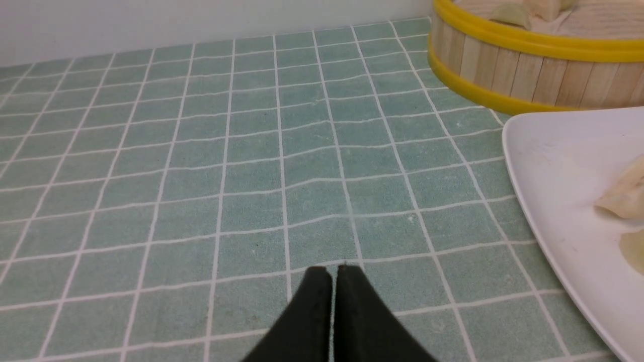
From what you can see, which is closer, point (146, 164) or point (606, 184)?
point (606, 184)

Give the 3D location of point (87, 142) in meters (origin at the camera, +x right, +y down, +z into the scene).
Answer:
(-0.215, -0.041, 0.416)

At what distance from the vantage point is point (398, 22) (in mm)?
561

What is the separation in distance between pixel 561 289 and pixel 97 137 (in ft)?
1.293

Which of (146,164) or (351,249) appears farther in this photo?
(146,164)

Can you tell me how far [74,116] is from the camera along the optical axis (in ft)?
1.479

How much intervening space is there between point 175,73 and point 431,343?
0.397m

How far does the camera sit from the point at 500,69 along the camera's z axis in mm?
385

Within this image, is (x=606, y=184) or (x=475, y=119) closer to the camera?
(x=606, y=184)

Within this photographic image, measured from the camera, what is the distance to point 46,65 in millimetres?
543

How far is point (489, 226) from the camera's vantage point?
307 millimetres

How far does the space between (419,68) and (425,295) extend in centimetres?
27.9

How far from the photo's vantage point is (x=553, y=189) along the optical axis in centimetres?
32.0

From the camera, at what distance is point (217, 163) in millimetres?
380

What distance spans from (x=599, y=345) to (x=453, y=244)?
95mm

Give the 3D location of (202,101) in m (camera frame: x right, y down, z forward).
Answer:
(-0.123, -0.086, 0.456)

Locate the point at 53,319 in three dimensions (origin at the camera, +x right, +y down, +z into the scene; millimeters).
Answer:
(-165, 80, 277)

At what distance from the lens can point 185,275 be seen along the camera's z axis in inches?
11.58

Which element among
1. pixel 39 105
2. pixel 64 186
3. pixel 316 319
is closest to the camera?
pixel 316 319

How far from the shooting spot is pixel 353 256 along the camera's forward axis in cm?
29.6

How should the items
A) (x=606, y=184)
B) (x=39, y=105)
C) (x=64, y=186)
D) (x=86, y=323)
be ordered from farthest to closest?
(x=39, y=105) → (x=64, y=186) → (x=606, y=184) → (x=86, y=323)

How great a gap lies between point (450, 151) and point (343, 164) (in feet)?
0.286

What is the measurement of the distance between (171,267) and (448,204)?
0.195 m
